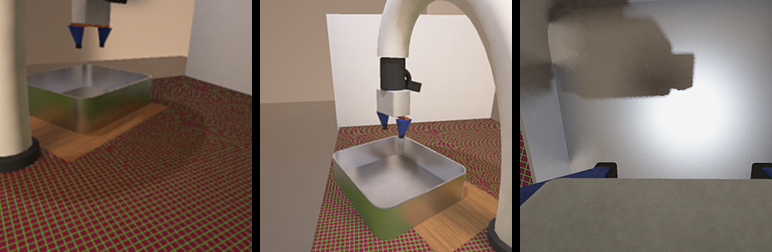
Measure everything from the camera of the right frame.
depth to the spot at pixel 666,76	22.6cm
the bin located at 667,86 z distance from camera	22.8cm
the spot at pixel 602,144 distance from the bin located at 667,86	9.9cm
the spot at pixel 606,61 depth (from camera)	22.4cm
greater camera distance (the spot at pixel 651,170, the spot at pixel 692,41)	the spot at pixel 651,170
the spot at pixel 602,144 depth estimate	24.9cm
